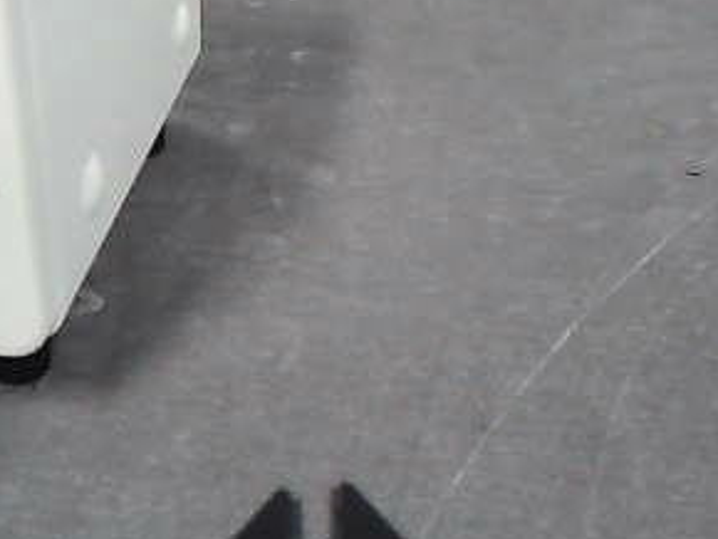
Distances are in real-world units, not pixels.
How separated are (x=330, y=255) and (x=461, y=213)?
5.8 centimetres

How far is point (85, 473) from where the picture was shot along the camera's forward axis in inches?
11.55

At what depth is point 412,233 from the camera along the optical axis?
40.6 cm

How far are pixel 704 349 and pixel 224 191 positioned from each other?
181mm

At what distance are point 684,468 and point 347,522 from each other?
0.221 metres

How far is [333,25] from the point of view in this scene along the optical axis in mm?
569

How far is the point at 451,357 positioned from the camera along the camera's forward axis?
1.136 feet

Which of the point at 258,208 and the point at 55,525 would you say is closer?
the point at 55,525

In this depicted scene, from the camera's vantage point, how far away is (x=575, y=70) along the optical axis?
537 mm

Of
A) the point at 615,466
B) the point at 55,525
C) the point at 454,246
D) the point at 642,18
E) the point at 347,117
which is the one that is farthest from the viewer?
the point at 642,18

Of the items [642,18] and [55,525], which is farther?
[642,18]

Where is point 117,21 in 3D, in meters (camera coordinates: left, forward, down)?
(0.071, 0.323, -0.073)

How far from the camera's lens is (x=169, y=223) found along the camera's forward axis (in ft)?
1.312

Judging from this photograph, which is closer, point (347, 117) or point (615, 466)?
point (615, 466)

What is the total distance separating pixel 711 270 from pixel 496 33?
0.719 ft

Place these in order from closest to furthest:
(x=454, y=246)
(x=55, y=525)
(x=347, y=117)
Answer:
1. (x=55, y=525)
2. (x=454, y=246)
3. (x=347, y=117)

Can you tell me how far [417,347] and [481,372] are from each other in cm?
2.2

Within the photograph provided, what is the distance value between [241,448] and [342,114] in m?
0.214

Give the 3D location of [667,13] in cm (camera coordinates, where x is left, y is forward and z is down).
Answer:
(-16.5, 60.8, -13.8)

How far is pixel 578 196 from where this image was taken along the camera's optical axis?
434 millimetres

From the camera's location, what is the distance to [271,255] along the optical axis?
1.270 ft

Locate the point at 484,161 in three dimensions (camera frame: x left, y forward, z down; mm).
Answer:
(-51, 456, -44)

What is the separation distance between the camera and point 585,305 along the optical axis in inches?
14.73
